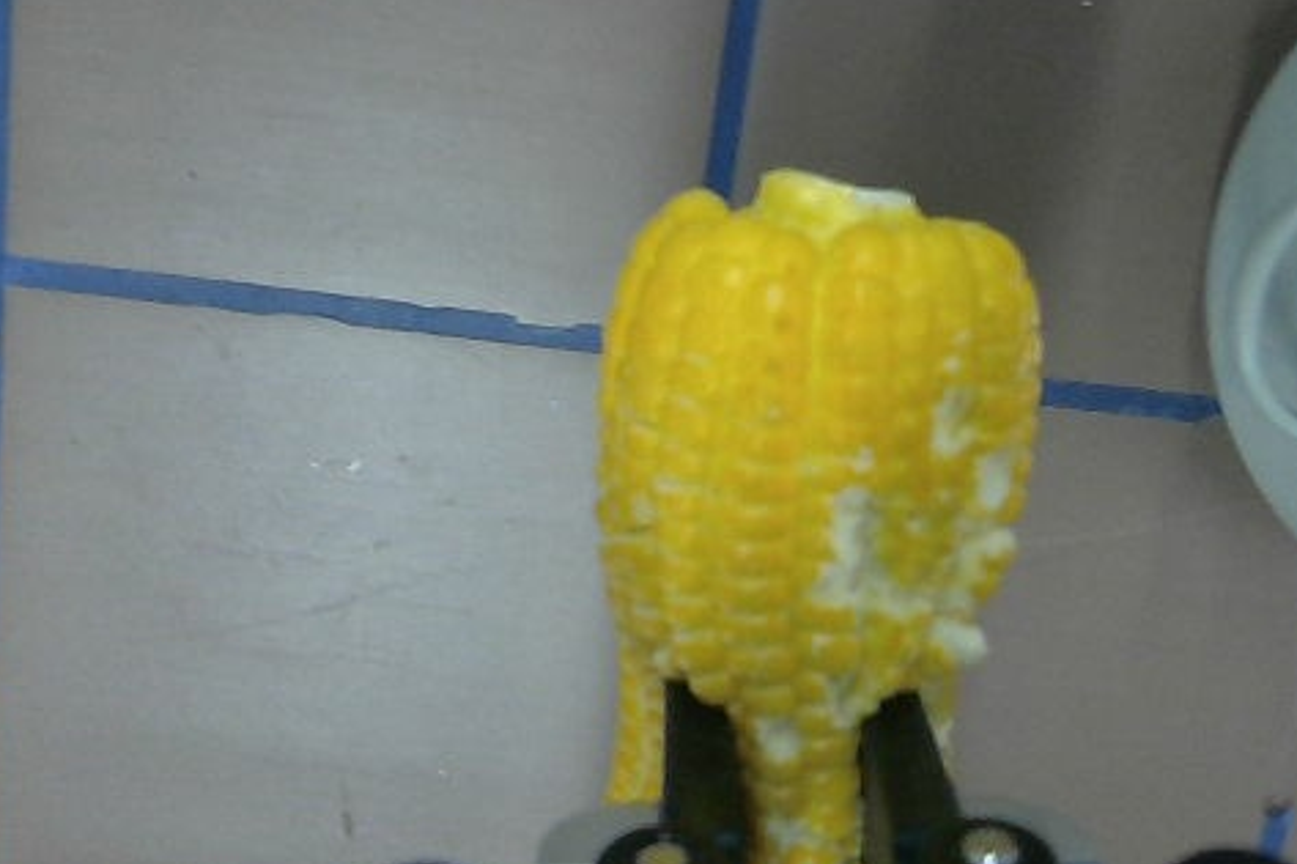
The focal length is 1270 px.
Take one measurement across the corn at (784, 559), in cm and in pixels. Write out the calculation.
Real span ≈ 4.5 cm
Opposite edges: (603, 555), (1006, 564)
Span in the image = √((1006 - 603)² + (564 - 555)²) = 403 px
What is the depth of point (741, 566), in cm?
13.1
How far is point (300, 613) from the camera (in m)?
0.451
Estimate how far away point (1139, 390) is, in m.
0.440
